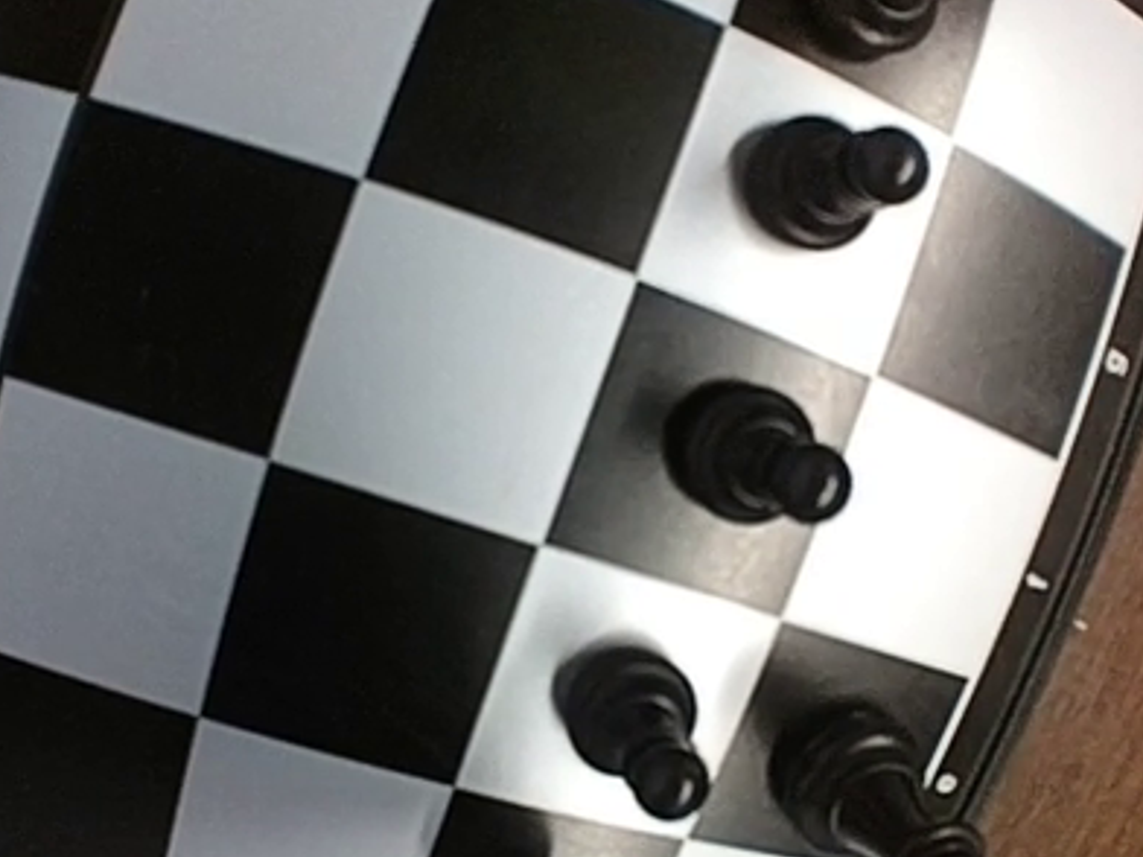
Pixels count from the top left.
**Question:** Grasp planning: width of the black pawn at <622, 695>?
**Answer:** 14 millimetres

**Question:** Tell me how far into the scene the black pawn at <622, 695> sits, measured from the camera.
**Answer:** 108 millimetres

